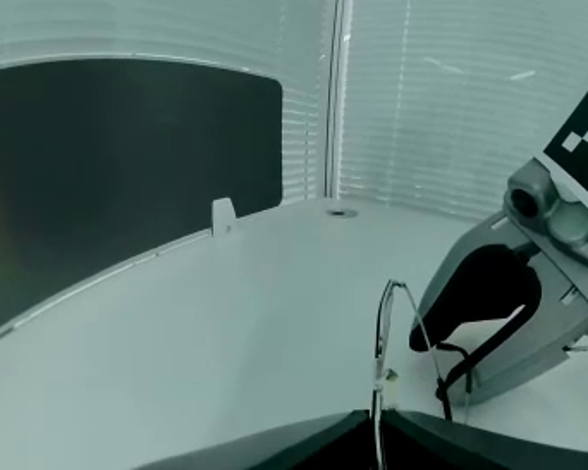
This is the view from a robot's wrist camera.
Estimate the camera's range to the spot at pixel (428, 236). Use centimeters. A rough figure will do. 42 cm.
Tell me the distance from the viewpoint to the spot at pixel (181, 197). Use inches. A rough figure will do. 15 in.
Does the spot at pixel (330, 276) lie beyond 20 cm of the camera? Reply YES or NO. YES.
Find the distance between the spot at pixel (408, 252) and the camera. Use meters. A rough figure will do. 0.36 m.
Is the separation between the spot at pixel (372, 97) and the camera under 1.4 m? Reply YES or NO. YES.
